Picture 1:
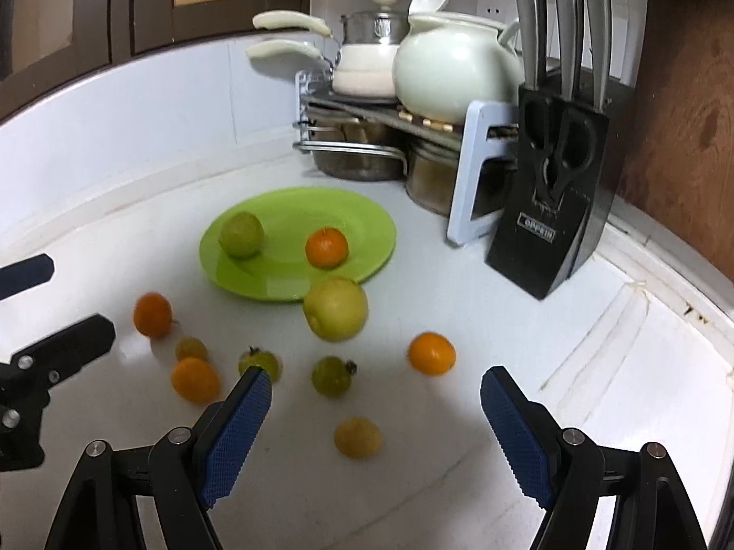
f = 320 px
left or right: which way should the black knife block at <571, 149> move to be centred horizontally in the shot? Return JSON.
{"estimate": "left"}
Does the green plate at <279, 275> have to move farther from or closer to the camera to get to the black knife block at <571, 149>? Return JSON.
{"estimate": "closer"}
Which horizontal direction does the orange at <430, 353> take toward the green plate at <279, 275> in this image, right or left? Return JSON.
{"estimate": "left"}
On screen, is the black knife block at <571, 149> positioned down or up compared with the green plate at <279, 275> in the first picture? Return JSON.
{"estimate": "up"}
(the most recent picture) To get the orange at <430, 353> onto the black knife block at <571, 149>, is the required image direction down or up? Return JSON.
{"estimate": "up"}
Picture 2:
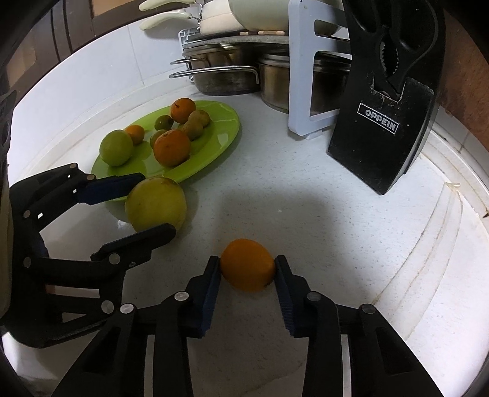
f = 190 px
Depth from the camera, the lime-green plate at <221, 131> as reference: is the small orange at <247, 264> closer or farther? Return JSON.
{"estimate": "closer"}
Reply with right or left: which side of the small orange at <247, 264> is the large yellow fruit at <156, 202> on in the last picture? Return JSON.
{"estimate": "left"}
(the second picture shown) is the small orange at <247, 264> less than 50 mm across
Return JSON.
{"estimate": true}
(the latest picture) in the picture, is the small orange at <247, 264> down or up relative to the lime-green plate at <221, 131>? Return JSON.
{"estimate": "down"}
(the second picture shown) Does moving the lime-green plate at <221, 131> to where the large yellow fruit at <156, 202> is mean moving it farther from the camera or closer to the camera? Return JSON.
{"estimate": "closer"}
